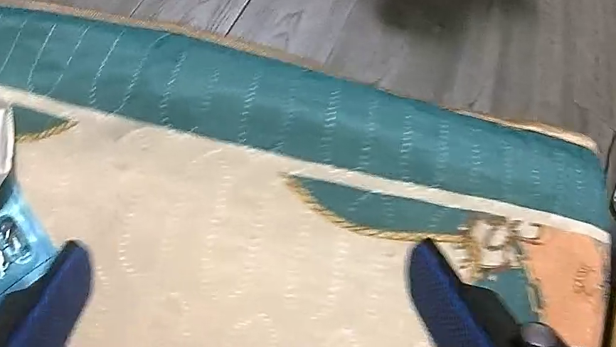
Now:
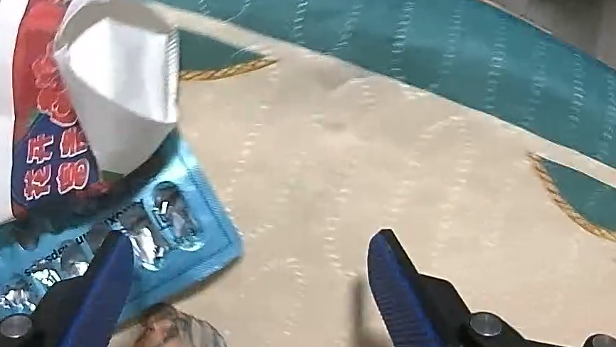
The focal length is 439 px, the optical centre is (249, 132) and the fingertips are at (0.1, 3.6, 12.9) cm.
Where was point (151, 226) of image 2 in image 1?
out of view
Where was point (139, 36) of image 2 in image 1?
out of view
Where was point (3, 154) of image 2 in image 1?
out of view
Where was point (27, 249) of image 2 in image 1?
out of view
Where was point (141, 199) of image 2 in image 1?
out of view
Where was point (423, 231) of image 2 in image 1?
[195, 241]
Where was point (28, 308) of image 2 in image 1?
out of view
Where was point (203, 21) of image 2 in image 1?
[28, 97]
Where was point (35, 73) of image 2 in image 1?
out of view
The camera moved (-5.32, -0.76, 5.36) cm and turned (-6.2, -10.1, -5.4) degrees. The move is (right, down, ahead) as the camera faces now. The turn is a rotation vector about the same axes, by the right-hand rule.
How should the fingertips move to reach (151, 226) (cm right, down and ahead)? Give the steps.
Same point in image 1: out of view, so can't triangulate
Estimated depth ≈ 13.8 cm
Right of the camera = (x - centre x) × depth / focal length = (151 - 249) × 13.8 / 439 = -3.1 cm
Down from the camera = (y - centre y) × depth / focal length = (226 - 132) × 13.8 / 439 = 3.0 cm
From the fingertips = (right, down, depth) - fingertips = (-3.1, 3.0, 13.8) - (0.1, 3.6, 12.9) = (-3.2, -0.6, 0.9) cm
If I closed now, would that point be between the fingertips? maybe
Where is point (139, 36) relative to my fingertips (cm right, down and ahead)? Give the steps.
Same point in image 1: out of view, so can't triangulate
Estimated depth ≈ 13.6 cm
Right of the camera ≈ -3.6 cm
Down from the camera ≈ -3.1 cm
From the fingertips = (right, down, depth) - fingertips = (-3.6, -3.1, 13.6) - (0.1, 3.6, 12.9) = (-3.7, -6.7, 0.7) cm
If I closed now, would that point be between the fingertips? no
